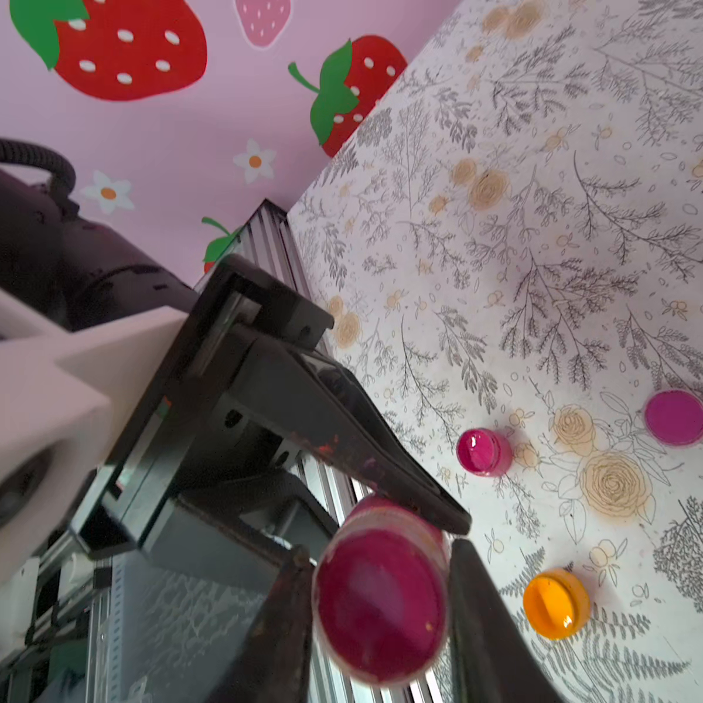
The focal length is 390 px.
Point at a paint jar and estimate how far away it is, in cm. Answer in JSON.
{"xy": [371, 633], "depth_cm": 7.7}
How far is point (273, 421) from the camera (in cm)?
11.5
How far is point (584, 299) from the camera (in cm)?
28.4
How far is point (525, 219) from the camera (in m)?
0.33
